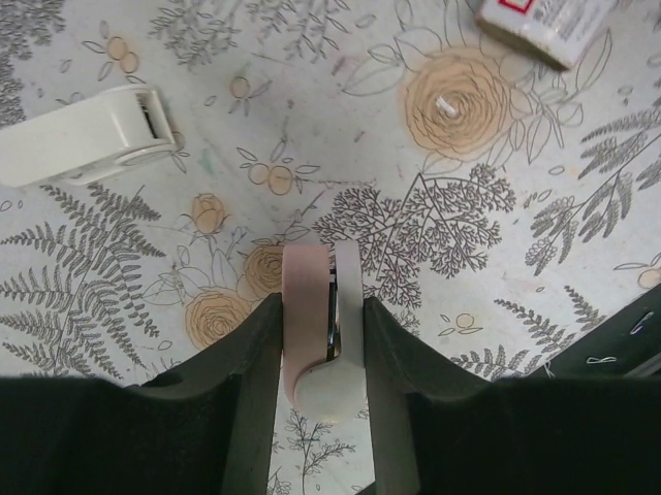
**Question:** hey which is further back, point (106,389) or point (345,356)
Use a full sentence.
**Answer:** Given point (106,389) and point (345,356), the farther one from the lens is point (345,356).

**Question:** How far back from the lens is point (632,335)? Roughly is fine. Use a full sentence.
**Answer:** Looking through the camera, point (632,335) is about 17 centimeters away.

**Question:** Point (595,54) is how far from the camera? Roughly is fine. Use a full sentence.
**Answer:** Point (595,54) appears at a camera distance of 14 centimeters.

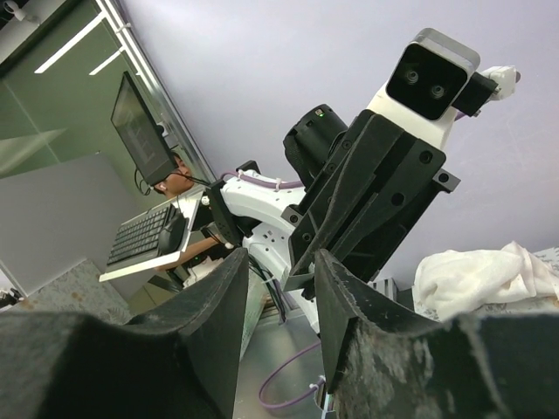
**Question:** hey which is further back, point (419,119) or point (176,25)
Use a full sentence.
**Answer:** Given point (419,119) and point (176,25), the farther one from the lens is point (176,25).

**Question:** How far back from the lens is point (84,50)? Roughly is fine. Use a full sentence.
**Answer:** Looking through the camera, point (84,50) is about 239 centimeters away.

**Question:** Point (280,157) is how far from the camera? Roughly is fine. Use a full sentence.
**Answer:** Point (280,157) appears at a camera distance of 78 centimeters.

